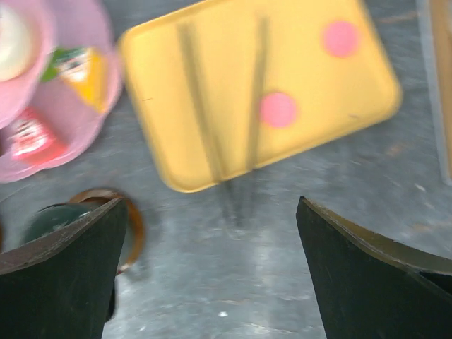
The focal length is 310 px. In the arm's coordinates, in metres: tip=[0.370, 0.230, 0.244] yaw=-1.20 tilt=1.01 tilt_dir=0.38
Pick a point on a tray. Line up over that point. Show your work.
Tray: at (338, 86)
Spot straight below the gripper: (218, 207)
Error right in the image: about 0.153 m
Error up in the image: about 0.149 m
Image right, in the arm's axes = (cos(yaw), sin(yaw)) = (cos(-1.20), sin(-1.20)) = (0.362, -0.932)
Image up, in the arm's axes = (-sin(yaw), cos(yaw)) = (0.932, 0.362)
Move = error right * image right + error up * image up = 0.153 * (0.362, -0.932) + 0.149 * (0.932, 0.362) = (0.194, -0.089) m
Goal = tip + move = (0.370, 0.230) + (0.194, -0.089) = (0.564, 0.141) m
Distance to move = sqrt(0.194^2 + (-0.089)^2) = 0.213 m
Lined up before the move (within 0.02 m)? 0.213 >= 0.02, so no
